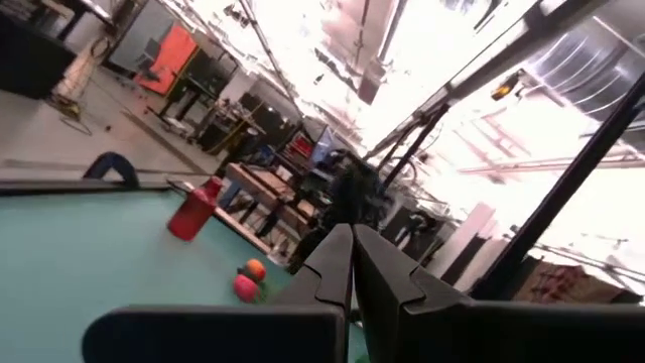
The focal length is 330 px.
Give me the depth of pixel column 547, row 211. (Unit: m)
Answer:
It's roughly 0.727 metres from the lens.
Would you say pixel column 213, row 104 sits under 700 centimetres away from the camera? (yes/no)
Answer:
yes
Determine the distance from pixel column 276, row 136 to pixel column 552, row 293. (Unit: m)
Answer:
Somewhere around 3.747 metres.
